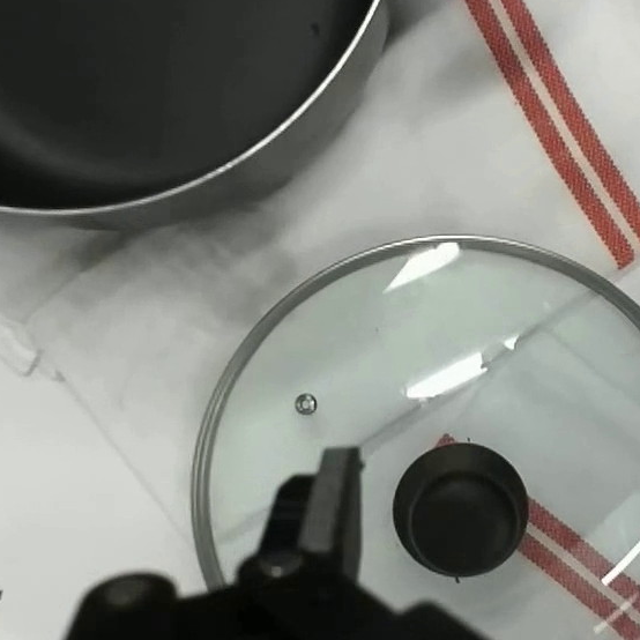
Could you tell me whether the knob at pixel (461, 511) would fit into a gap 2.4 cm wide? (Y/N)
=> N
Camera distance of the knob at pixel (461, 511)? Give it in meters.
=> 0.367 m from the camera.
